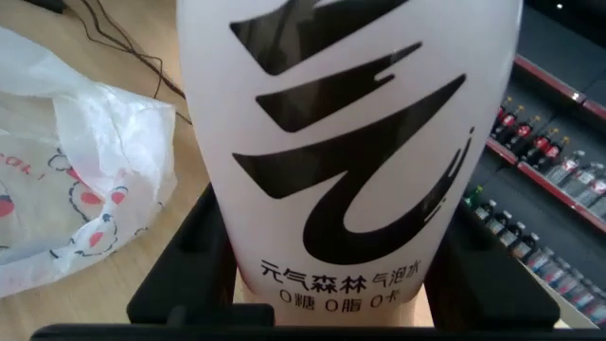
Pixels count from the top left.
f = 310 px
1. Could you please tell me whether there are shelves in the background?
Yes, there are.
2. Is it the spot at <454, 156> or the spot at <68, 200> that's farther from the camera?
The spot at <68, 200>
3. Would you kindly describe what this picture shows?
A white container with bold black lettering is seen close up between dark gripper jaws, with a printed plastic bag on the left and shelves of bottled drinks in the background.
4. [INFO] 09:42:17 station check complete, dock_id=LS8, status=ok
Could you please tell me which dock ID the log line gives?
LS8
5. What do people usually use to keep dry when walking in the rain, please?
An umbrella or raincoat.
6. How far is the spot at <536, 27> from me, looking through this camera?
1686 mm
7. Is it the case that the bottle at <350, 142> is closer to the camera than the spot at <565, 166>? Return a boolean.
True
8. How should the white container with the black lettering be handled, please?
Grip it gently but firmly around its sides and keep it upright.
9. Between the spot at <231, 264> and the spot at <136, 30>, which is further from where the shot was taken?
The spot at <136, 30>
